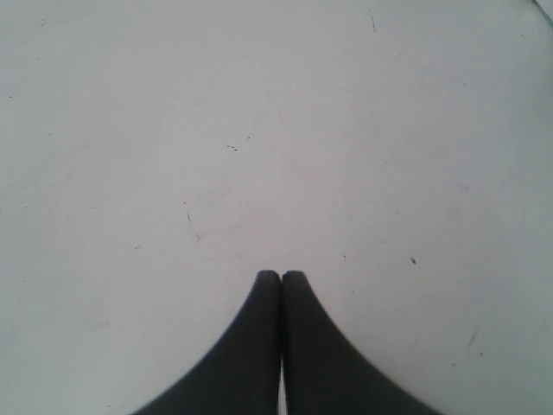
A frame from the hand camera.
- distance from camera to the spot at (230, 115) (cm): 34
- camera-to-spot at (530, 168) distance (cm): 31
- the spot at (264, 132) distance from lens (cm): 33
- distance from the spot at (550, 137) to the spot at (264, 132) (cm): 22
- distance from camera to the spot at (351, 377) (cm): 7
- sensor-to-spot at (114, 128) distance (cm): 32
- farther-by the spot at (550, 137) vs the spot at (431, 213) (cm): 5
